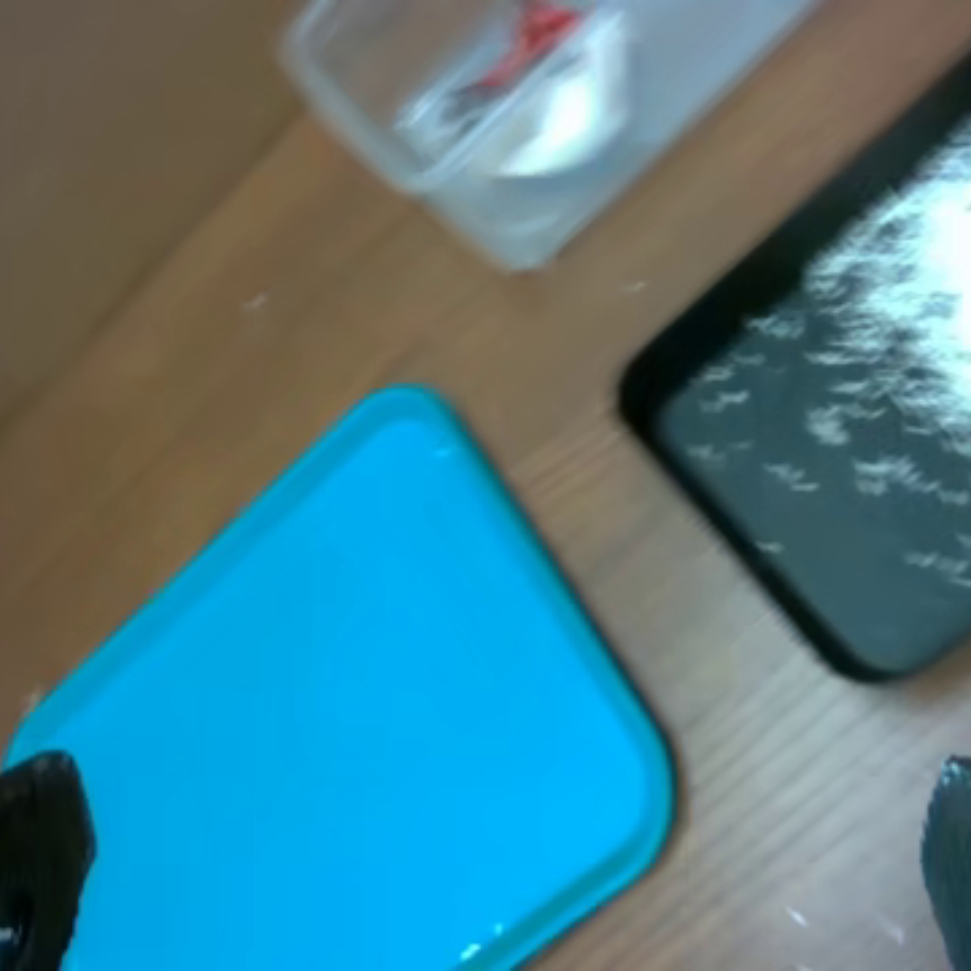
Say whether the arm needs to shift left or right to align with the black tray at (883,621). right
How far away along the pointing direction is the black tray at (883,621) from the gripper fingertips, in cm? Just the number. 23.7
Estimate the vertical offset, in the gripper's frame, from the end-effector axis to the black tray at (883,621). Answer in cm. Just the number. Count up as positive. -13.4
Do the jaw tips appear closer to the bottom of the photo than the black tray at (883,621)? yes
